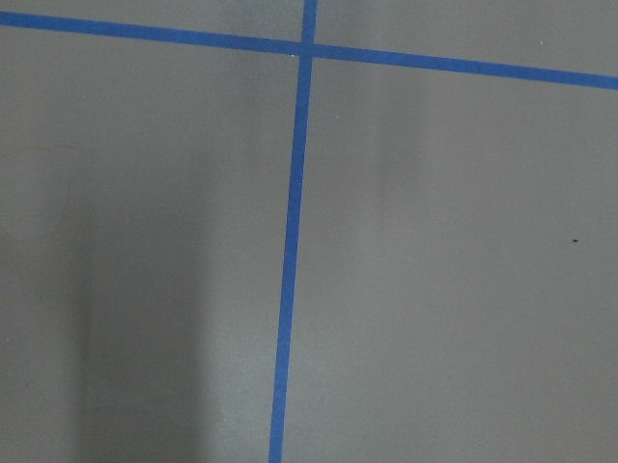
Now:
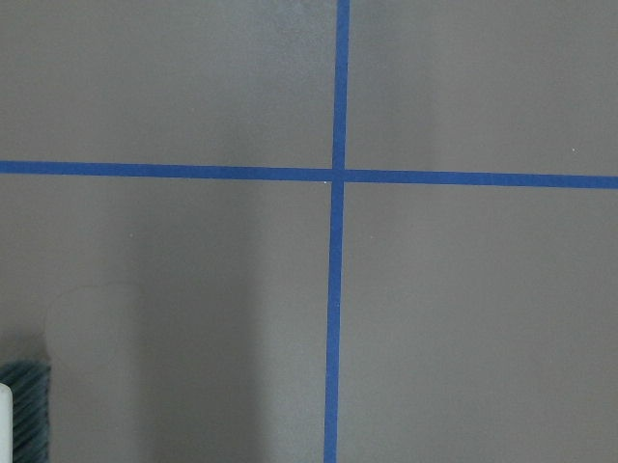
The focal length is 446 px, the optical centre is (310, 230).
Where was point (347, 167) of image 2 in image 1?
[316, 41]
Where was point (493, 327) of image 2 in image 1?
[453, 215]
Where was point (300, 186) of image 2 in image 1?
[267, 58]
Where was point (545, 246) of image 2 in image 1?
[508, 137]
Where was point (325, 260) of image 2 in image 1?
[289, 137]
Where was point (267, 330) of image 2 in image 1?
[226, 206]
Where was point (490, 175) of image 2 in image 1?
[459, 61]
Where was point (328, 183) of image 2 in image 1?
[296, 57]
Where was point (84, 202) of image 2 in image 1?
[33, 57]
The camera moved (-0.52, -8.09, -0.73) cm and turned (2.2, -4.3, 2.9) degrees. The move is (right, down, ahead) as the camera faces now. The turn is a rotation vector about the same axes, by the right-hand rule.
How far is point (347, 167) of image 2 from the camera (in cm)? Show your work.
Same point in image 1: (316, 41)
Lens distortion: small
Corrected for the turn = (316, 41) rotated by (-2.2, 4.3, -2.9) degrees = (340, 59)
Disparity in y = 59 - 167 = -108 px
Pixels from centre = 59 - 230 = -171 px
Depth = (focal length × move down - pixels from centre × move ahead) / disparity = (446 × (-8.09) - (-171) × (-0.73)) / (-108) = (-3608.14 - 124.83) / (-108) = -3732.97 / (-108) = 34.6 cm
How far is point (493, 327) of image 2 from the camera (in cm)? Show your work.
Same point in image 1: (453, 215)
Lens distortion: small
Corrected for the turn = (453, 215) rotated by (-2.2, 4.3, -2.9) degrees = (490, 224)
Disparity in y = 224 - 327 = -103 px
Pixels from centre = 224 - 230 = -6 px
Depth = (focal length × move down - pixels from centre × move ahead) / disparity = (446 × (-8.09) - (-6) × (-0.73)) / (-103) = (-3608.14 - 4.38) / (-103) = -3612.52 / (-103) = 35.1 cm
